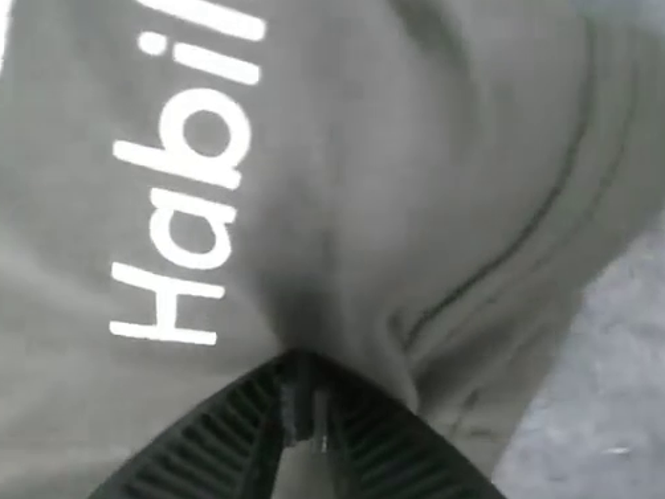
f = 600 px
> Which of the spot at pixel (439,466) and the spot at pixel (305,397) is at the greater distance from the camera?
The spot at pixel (305,397).
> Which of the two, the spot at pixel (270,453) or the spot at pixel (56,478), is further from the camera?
The spot at pixel (56,478).
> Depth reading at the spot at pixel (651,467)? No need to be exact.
Approx. 12 centimetres.
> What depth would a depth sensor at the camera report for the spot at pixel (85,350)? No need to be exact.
Approx. 12 centimetres.
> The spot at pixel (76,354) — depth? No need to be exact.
Approx. 12 centimetres.
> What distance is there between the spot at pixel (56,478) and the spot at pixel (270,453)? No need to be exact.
Approx. 6 centimetres.
